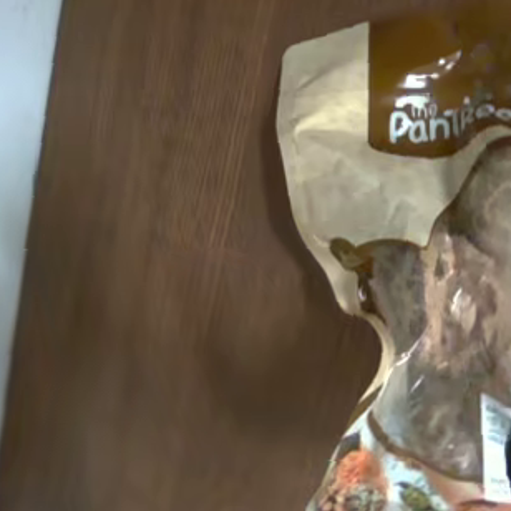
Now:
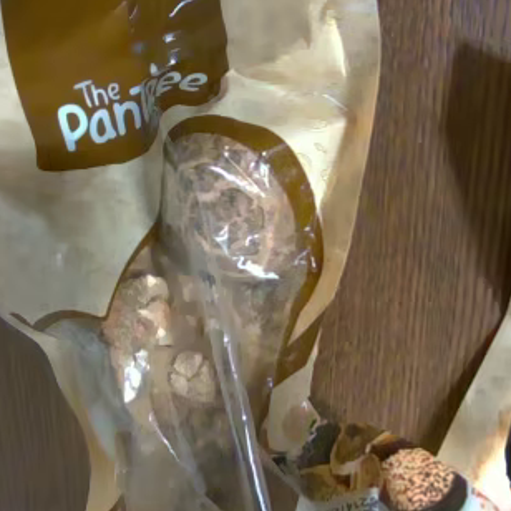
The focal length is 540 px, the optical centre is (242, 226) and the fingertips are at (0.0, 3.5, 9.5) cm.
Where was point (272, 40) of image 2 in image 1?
out of view
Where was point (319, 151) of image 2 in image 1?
out of view
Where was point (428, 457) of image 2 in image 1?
out of view
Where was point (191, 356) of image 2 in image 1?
[465, 295]
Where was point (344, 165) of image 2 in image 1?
out of view
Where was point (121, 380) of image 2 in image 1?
[425, 293]
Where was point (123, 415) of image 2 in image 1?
[419, 315]
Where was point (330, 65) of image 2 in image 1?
out of view
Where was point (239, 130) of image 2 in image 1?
out of view
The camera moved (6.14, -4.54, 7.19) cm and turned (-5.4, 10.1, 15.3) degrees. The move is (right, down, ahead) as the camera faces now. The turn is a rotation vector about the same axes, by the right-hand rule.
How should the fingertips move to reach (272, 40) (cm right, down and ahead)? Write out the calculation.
Match in image 1: out of view, so can't triangulate
Depth by eye: about 12.9 cm
Right of the camera = (x - centre x) * depth / focal length = (272 - 242) * 12.9 / 540 = 0.7 cm
Down from the camera = (y - centre y) * depth / focal length = (40 - 226) * 12.9 / 540 = -4.4 cm
From the fingertips = (right, down, depth) - fingertips = (0.7, -4.4, 12.9) - (0.0, 3.5, 9.5) = (0.7, -7.9, 3.4) cm
If I closed now, would that point be between the fingertips? no
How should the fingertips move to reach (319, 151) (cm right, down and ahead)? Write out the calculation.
Match in image 1: out of view, so can't triangulate
Depth by eye: about 12.6 cm
Right of the camera = (x - centre x) * depth / focal length = (319 - 242) * 12.6 / 540 = 1.8 cm
Down from the camera = (y - centre y) * depth / focal length = (151 - 226) * 12.6 / 540 = -1.8 cm
From the fingertips = (right, down, depth) - fingertips = (1.8, -1.8, 12.6) - (0.0, 3.5, 9.5) = (1.8, -5.3, 3.1) cm
If I closed now, would that point be between the fingertips? no
